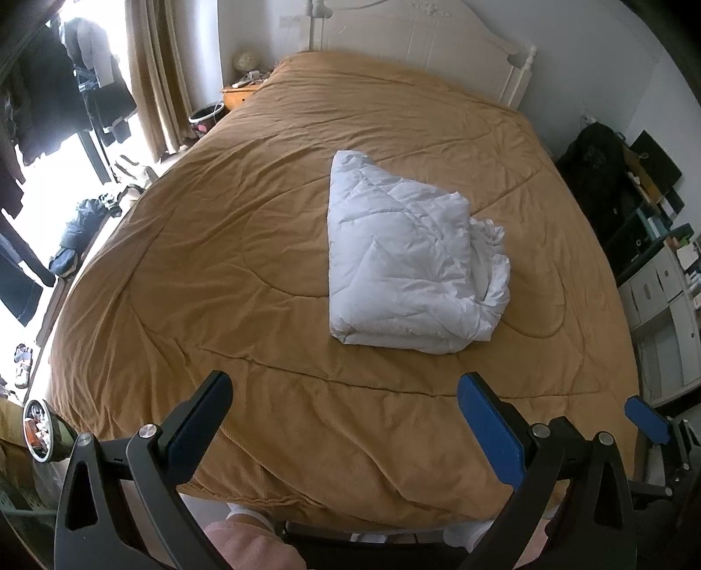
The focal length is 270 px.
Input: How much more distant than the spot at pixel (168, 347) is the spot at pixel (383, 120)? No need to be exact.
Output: about 46 centimetres
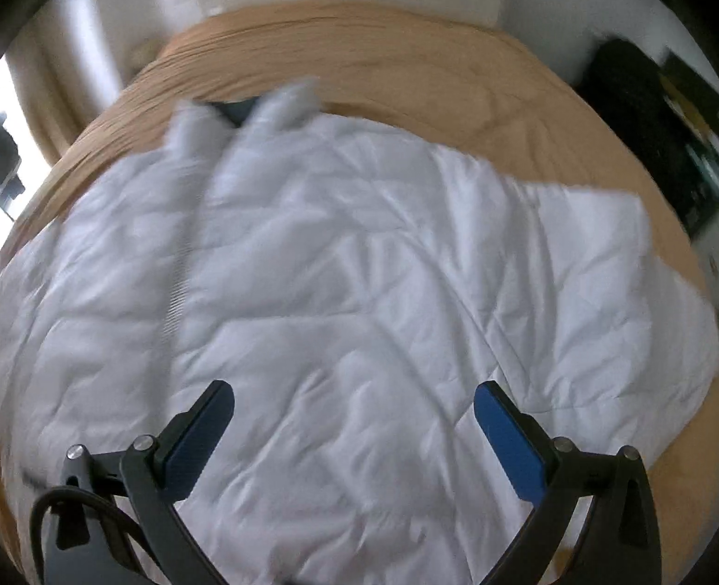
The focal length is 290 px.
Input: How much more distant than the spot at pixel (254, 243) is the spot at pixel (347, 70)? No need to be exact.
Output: about 5 centimetres
